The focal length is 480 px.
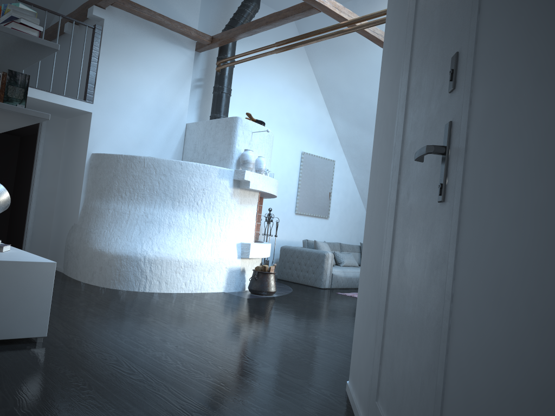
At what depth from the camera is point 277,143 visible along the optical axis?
875 cm

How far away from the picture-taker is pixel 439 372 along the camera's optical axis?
115 centimetres

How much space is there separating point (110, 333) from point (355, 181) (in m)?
7.61

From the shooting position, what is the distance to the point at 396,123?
82.9 inches

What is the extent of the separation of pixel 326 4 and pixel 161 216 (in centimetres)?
315

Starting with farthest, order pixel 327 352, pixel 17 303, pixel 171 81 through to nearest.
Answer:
1. pixel 171 81
2. pixel 327 352
3. pixel 17 303

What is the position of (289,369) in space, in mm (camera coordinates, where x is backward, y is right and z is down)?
(-3025, 77, 1018)

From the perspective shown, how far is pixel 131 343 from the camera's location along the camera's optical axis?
10.6ft

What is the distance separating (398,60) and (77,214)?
507 centimetres

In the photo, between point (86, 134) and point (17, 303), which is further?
point (86, 134)

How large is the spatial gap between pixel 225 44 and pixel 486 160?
657 centimetres

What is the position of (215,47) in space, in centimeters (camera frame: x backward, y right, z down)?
(-722, -92, -241)

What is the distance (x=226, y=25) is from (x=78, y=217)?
11.9 ft

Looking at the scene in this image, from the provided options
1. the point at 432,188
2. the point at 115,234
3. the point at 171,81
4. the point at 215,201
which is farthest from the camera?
the point at 171,81

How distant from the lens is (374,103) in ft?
28.9

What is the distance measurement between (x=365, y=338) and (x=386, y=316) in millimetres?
506

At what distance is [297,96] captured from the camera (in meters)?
9.04

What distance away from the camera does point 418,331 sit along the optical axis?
4.61ft

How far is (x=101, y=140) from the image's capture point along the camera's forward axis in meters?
6.32

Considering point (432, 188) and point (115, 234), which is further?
point (115, 234)

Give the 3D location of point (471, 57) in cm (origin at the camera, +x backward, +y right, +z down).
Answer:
(-117, 47, -37)

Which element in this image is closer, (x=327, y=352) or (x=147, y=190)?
(x=327, y=352)

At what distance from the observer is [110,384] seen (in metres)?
2.42
